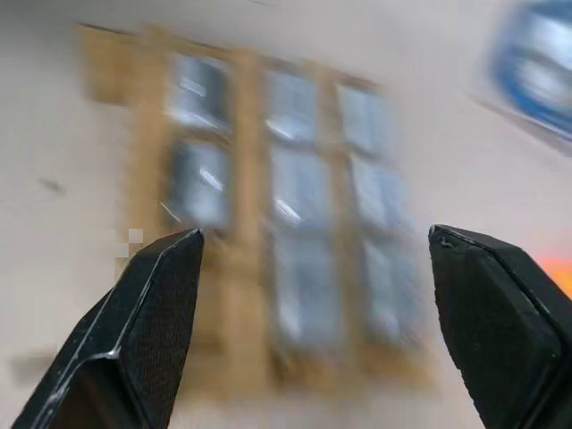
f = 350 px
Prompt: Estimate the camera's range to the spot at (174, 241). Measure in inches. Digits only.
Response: 3.3

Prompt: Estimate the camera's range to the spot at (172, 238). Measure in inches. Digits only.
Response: 3.5

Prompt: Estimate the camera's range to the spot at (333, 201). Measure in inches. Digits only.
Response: 6.6

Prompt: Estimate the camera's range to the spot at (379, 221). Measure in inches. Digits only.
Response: 6.6

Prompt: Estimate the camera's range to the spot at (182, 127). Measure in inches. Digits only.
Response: 6.1

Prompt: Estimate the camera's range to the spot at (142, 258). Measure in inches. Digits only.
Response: 2.9

